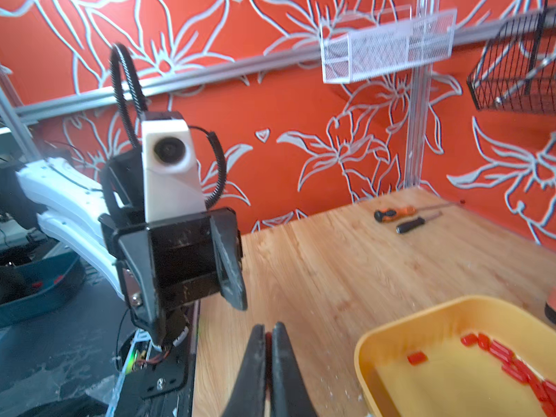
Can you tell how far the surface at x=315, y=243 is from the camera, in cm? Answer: 63.4 centimeters or so.
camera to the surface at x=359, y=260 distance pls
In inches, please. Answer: The depth is 21.8 inches.
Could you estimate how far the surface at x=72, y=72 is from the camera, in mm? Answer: It's about 501 millimeters away.
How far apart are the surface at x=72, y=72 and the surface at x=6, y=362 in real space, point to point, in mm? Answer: It comes to 586 millimeters.
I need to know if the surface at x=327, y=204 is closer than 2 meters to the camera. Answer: yes
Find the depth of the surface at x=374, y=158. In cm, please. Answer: I'd say 78.7 centimeters.
